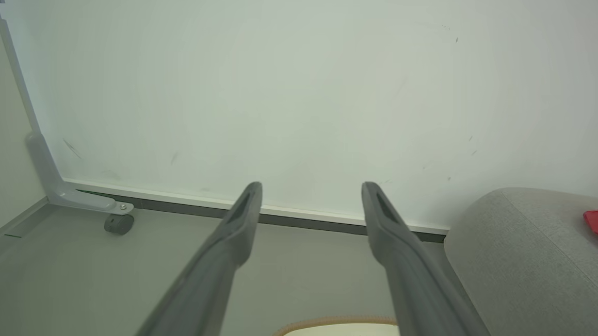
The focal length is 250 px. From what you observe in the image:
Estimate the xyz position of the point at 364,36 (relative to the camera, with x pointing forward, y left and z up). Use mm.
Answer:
(517, -135, 271)

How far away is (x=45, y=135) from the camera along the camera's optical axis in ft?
2.061

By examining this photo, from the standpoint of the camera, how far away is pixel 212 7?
498 millimetres

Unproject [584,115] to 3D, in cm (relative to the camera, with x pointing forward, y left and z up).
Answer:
(57.6, -73.5, 14.0)

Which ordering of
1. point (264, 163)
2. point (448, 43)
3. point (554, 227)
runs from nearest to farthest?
point (554, 227)
point (448, 43)
point (264, 163)

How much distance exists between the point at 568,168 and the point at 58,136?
1398 millimetres

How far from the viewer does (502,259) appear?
1.526 ft

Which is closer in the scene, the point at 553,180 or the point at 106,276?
the point at 106,276

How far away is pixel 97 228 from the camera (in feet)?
2.143

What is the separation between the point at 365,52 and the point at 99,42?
0.557 m

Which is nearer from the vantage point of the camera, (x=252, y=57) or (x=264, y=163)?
(x=252, y=57)

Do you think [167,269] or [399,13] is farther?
[167,269]

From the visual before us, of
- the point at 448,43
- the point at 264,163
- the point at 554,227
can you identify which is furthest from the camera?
the point at 264,163

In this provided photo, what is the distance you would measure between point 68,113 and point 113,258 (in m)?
0.365

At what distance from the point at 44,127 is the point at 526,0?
44.46 inches

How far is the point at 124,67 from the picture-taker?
1.815ft

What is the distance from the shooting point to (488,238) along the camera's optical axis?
509 millimetres

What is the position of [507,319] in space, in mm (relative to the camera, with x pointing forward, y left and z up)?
(423, -400, -289)

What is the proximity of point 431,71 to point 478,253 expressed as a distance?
1.390 feet

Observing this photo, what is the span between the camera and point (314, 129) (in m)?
0.617

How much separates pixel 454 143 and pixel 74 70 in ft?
3.011

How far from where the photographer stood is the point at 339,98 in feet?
1.902

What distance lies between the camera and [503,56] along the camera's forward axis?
0.523 metres
